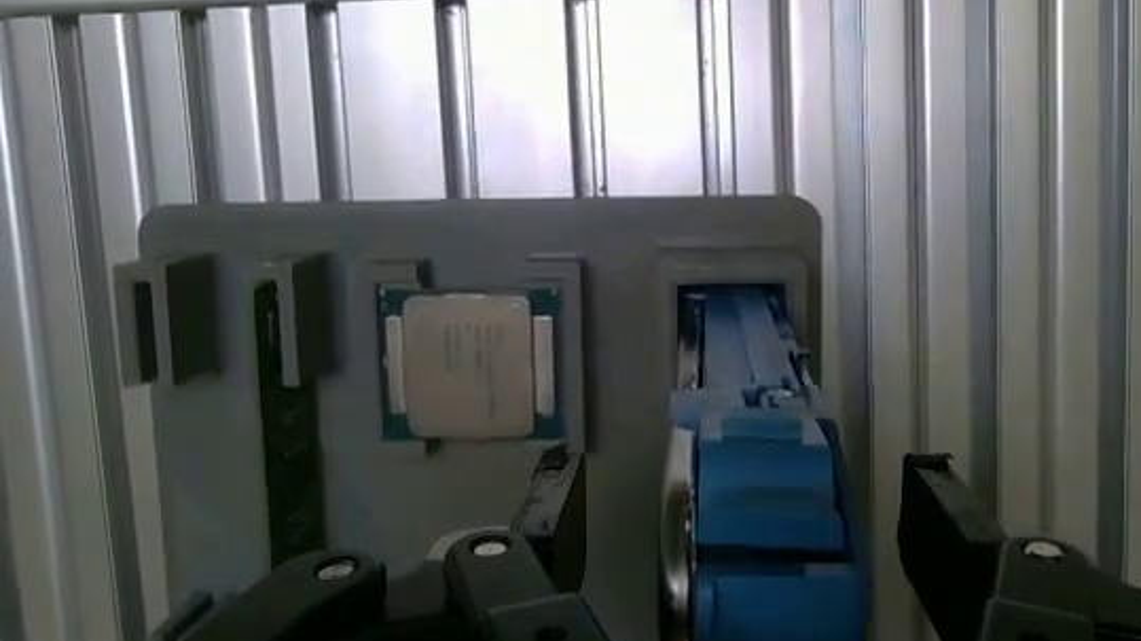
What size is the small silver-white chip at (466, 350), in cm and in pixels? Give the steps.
Actual size ~ 4.2 cm
Opposite edges: (466, 295), (466, 438)
Size in pixels = 438 - 295 = 143 px
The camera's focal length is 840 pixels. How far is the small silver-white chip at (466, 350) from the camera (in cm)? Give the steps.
Distance = focal length * actual size / size in pixels = 840 * 4.2 / 143 = 24.7 cm
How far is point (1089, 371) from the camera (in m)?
0.257
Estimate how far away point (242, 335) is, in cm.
24.8
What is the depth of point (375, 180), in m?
0.253
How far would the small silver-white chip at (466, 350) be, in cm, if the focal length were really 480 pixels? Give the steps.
Distance = focal length * actual size / size in pixels = 480 * 4.2 / 143 = 14.1 cm
